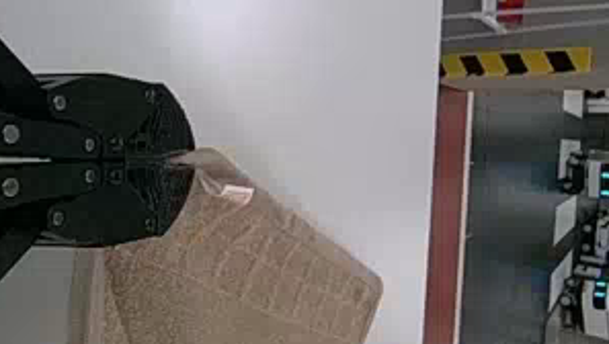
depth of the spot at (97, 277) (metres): 0.23
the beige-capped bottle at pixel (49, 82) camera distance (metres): not in this picture
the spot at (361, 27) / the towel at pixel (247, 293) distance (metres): 0.24
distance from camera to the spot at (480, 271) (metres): 3.34
